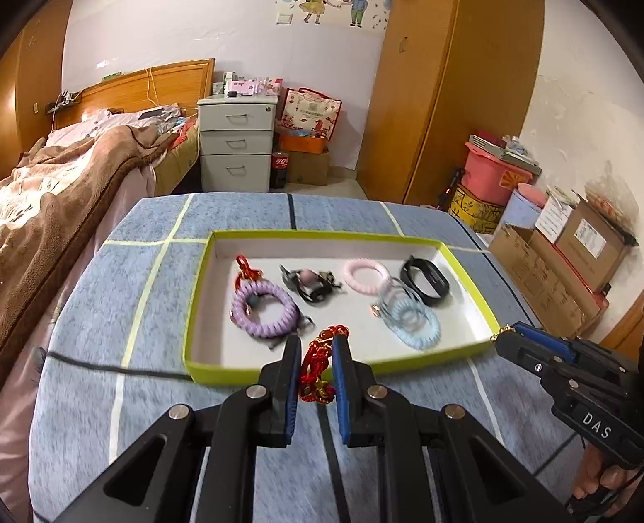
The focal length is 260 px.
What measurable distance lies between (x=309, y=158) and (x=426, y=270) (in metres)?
1.391

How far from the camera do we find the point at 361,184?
5.616 feet

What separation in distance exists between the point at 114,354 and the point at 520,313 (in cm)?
46.4

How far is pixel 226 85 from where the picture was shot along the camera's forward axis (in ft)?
3.924

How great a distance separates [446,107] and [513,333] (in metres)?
1.040

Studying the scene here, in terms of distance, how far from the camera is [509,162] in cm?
76.0

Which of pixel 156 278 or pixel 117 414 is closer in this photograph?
pixel 117 414

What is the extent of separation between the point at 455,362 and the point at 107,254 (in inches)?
15.71

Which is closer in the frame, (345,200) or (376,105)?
(345,200)

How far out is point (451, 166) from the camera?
0.984 meters

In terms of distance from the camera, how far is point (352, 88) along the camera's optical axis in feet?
4.610

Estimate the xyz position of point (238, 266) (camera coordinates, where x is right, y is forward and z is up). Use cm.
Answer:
(-8.6, 25.3, -0.4)

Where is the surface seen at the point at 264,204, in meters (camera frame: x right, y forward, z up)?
(-0.082, 0.352, 0.082)

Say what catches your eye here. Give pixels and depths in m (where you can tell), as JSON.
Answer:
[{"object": "black hair tie", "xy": [309, 283]}, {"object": "pink coil ring", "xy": [367, 273]}, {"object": "black cable", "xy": [112, 367]}, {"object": "bed", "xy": [71, 169]}, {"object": "green-rimmed white tray", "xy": [203, 371], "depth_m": 0.138}, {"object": "black wristband", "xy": [425, 280], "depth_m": 0.284}]

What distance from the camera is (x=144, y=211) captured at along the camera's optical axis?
0.302m

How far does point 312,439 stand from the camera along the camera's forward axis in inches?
5.51

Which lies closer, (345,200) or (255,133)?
(345,200)

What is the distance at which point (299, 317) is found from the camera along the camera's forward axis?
21.1cm
